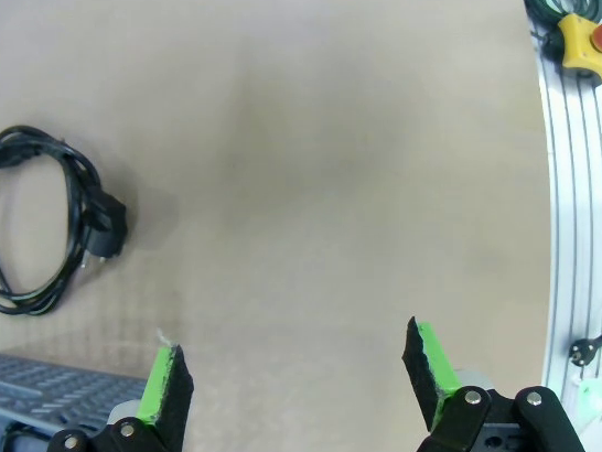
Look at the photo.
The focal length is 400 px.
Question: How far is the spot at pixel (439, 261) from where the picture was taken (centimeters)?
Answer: I'd estimate 28.2 centimeters.

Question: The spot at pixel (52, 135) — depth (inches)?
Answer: The spot at pixel (52, 135) sits about 11.7 inches away.

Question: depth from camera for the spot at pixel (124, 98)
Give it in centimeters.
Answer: I'd estimate 29.7 centimeters.

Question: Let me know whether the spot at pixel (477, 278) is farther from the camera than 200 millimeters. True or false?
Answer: true

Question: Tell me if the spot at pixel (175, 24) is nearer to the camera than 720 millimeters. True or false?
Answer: true

